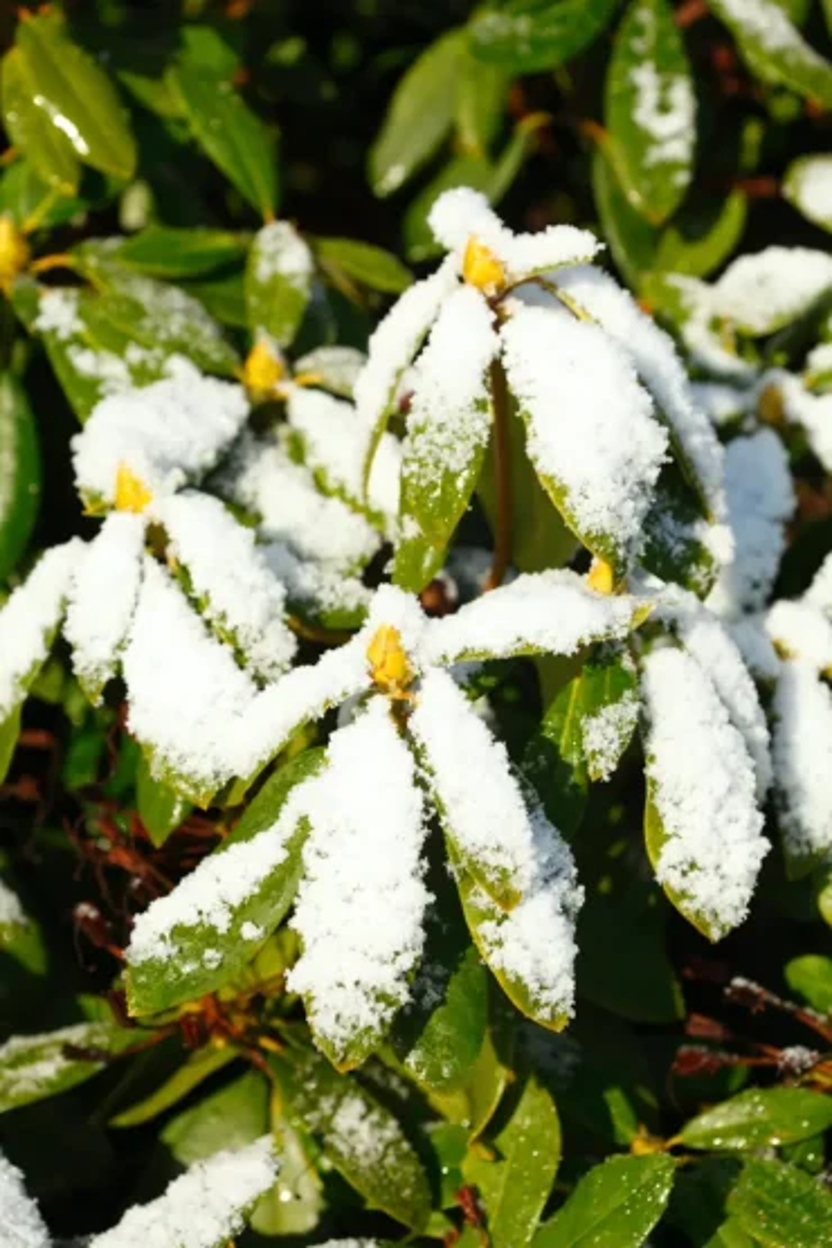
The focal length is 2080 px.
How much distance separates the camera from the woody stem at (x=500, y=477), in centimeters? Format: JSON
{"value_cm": 62.8}

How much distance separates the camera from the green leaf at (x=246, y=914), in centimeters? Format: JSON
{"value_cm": 55.6}

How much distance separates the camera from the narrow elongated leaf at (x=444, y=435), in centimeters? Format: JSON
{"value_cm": 57.9}

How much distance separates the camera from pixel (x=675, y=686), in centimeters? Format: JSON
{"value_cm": 59.1}

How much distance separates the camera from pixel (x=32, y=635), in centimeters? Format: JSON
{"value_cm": 61.8}

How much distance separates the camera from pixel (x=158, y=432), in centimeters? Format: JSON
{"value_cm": 64.8}

